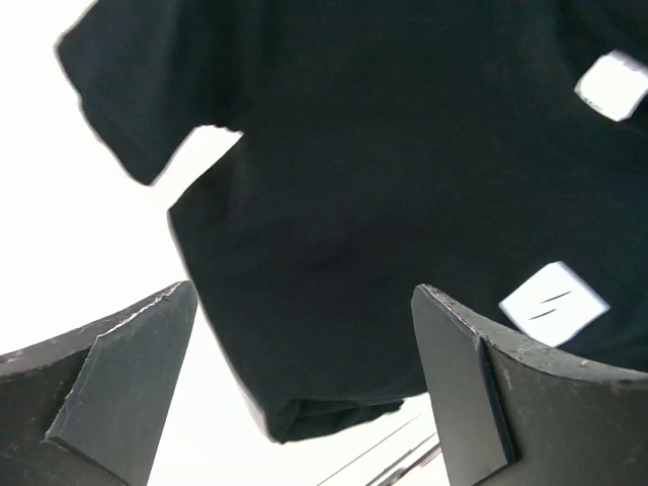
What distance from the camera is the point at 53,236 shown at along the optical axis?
0.39 m

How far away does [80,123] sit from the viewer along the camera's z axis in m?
0.46

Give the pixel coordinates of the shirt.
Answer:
[405, 191]

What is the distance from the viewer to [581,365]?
74 millimetres

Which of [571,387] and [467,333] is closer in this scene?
[571,387]

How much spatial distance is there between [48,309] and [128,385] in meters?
0.33

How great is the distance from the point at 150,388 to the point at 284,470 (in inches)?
12.74

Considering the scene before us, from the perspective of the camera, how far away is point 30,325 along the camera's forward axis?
0.35 meters

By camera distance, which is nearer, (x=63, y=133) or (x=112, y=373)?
(x=112, y=373)

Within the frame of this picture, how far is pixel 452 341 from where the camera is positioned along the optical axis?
106 mm

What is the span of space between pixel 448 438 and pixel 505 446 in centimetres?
3.9

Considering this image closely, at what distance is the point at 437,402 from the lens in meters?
0.12

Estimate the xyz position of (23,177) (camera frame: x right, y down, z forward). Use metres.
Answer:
(-0.302, -0.071, 0.406)

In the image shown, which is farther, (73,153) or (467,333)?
(73,153)

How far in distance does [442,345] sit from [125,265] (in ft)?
1.24

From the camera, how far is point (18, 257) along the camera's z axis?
1.213 ft

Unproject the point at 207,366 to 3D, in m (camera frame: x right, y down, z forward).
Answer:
(-0.110, 0.120, 0.398)

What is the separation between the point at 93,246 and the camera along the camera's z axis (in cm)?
40.5
